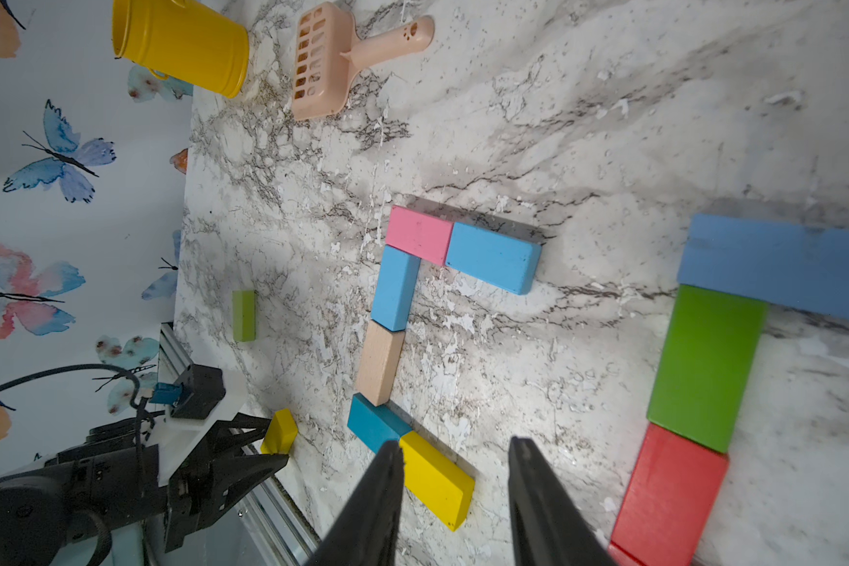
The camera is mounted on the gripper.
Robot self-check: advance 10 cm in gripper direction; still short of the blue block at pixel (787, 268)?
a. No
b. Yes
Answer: a
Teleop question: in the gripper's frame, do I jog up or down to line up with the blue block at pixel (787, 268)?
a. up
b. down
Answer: a
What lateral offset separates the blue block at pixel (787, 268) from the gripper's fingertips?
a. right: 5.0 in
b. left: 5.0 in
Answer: a
